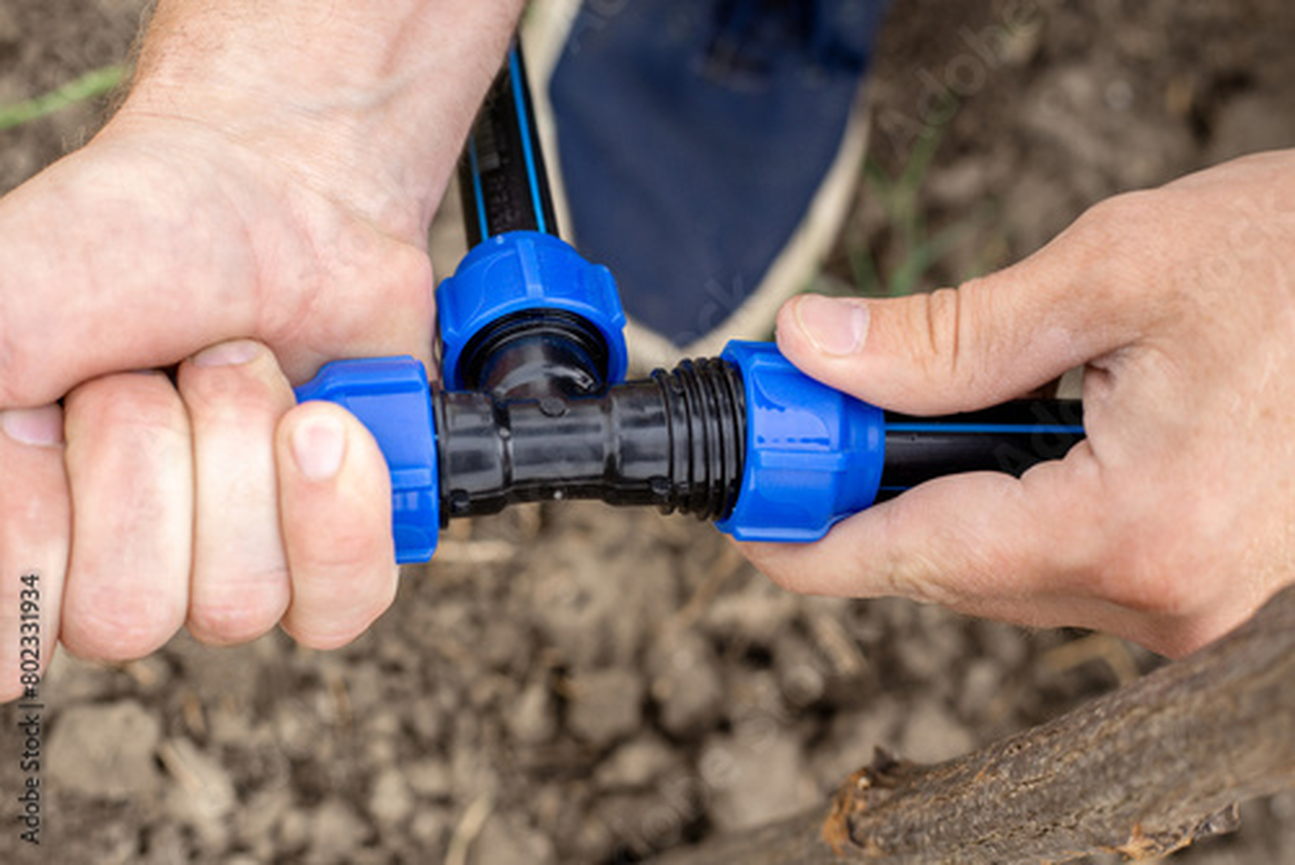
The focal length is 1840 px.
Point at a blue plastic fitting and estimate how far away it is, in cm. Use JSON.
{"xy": [394, 436], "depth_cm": 34.8}
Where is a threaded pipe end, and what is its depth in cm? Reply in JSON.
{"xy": [705, 436], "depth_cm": 36.5}
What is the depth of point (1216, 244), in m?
0.362
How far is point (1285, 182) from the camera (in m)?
0.370
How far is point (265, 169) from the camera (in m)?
0.395
